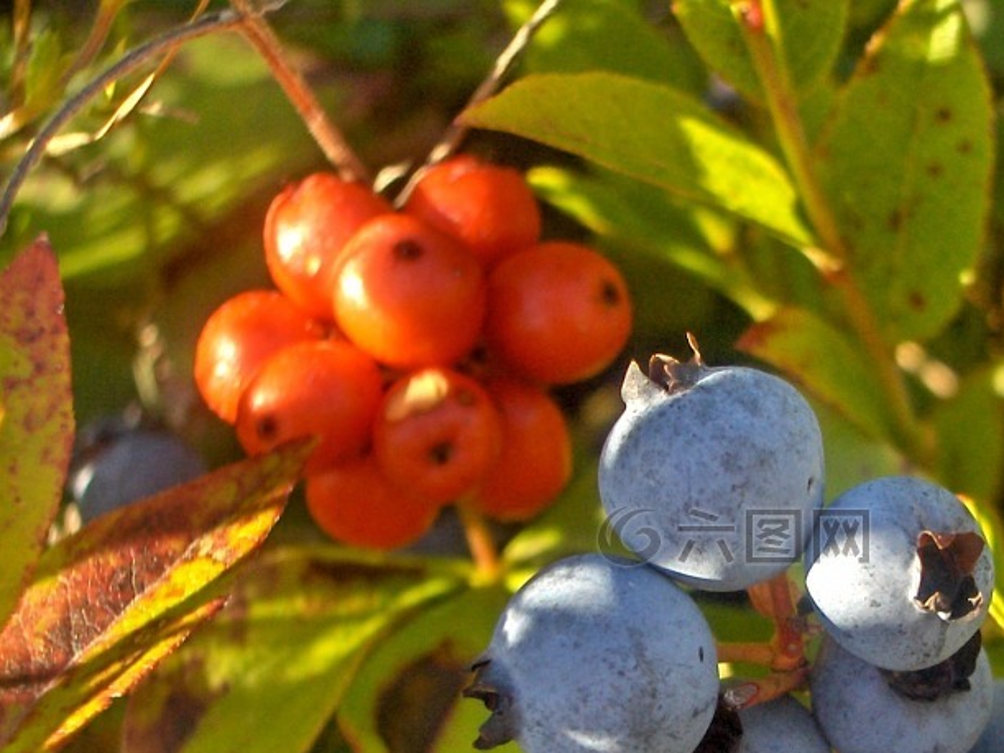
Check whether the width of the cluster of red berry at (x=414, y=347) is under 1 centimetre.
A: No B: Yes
A
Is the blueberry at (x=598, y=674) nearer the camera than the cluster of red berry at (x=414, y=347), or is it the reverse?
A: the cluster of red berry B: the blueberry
B
